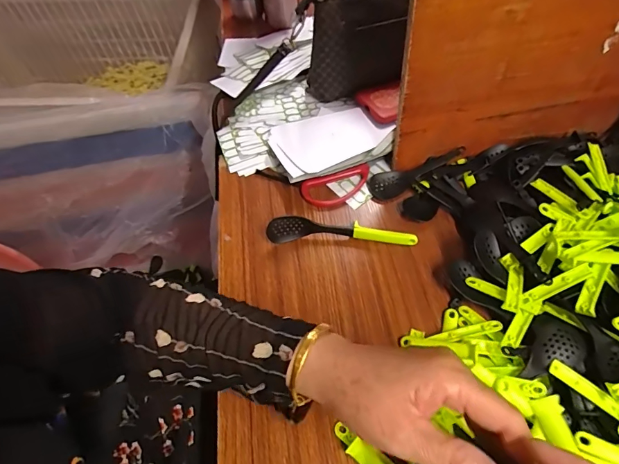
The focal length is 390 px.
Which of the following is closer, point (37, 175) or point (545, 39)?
point (545, 39)

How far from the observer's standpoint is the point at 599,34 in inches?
16.20

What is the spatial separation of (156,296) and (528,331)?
13.64 inches

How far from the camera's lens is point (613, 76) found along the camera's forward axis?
45.7 cm

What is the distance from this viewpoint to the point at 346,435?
35.6cm

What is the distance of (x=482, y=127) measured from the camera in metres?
0.49

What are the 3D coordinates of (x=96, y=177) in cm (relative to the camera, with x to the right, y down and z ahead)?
(-55.1, -14.1, 107.3)

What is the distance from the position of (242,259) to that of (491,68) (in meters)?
0.36

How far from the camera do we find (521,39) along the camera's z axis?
1.325ft

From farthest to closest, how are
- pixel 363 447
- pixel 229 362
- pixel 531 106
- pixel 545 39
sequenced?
pixel 531 106 → pixel 545 39 → pixel 363 447 → pixel 229 362

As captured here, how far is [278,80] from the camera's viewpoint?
0.64 meters

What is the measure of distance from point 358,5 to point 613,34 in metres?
0.31

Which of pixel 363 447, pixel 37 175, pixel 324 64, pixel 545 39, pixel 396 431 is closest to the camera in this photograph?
pixel 396 431

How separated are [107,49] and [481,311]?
67.04 inches

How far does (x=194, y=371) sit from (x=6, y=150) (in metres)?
0.97

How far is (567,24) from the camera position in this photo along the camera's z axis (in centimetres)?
39.7

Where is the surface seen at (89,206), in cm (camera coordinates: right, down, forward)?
(-56.5, -6.7, 107.1)

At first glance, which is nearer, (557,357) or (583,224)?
(557,357)

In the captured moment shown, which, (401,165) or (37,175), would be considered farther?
(37,175)

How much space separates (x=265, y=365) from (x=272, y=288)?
164 mm

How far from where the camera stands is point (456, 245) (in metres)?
0.46

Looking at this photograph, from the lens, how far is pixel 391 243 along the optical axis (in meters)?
0.47

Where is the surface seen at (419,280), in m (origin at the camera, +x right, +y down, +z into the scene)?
(0.127, 0.056, 0.444)
